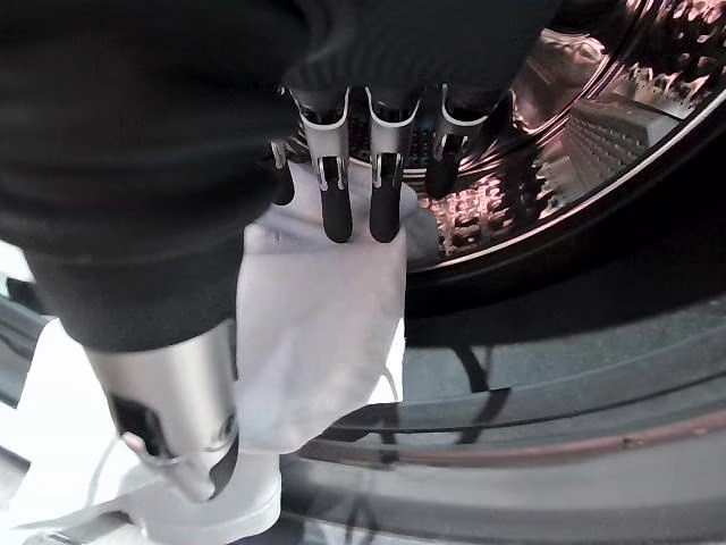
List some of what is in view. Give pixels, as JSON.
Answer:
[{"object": "white garment", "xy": [317, 328]}, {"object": "washing machine drum", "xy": [566, 126]}]

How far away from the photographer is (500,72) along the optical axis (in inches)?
2.76

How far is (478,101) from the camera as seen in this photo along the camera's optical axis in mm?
100

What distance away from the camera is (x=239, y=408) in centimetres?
13.2

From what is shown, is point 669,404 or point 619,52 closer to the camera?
point 669,404

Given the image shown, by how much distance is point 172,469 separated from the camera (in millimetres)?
82

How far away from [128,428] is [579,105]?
0.633 m

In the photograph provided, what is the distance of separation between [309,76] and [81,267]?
1.98 inches

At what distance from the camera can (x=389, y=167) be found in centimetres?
13.5

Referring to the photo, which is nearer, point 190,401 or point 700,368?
point 190,401

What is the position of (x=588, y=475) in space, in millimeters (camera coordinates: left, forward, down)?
(-86, 127, 66)

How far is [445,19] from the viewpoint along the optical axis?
56mm

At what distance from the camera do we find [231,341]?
7.7 cm

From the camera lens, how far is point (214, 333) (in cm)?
7.2

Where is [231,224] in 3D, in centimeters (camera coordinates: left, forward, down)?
(1.9, 6.1, -1.1)

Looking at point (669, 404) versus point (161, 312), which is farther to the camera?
point (669, 404)

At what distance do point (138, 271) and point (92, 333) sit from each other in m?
0.017

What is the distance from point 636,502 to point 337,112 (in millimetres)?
168
